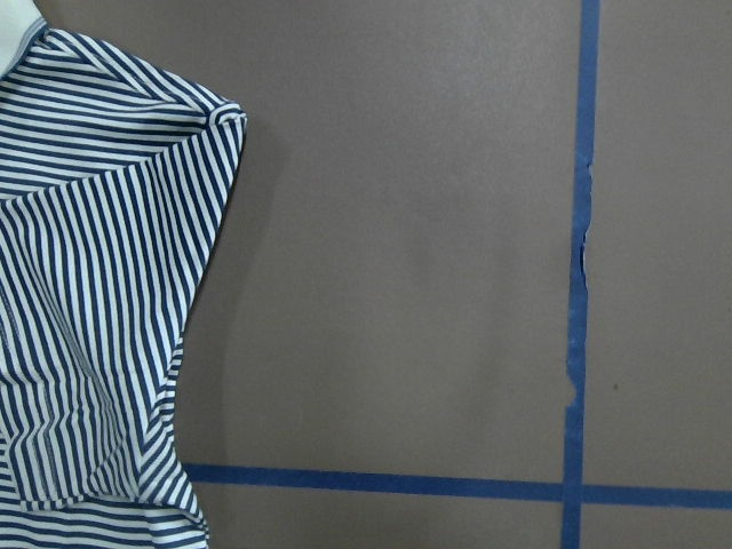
Question: How much is the distance from pixel [60, 94] to pixel [158, 467] in centimetres?
Answer: 20.6

Question: Pixel [679, 498] is how far from the camera in centimetres?
Answer: 27.8

Question: Estimate how far pixel [235, 98] lies from pixel [679, 498] in the physical scene. Use centimetres.
Answer: 32.1

Question: Depth reading at pixel [60, 94] in centimetres?
Answer: 28.8

Question: Distance of pixel [158, 467] from the lens in centimetres?
Answer: 26.1

Question: Now find how far pixel [534, 214] is from pixel [269, 420]. Use centimetres.
Answer: 18.1

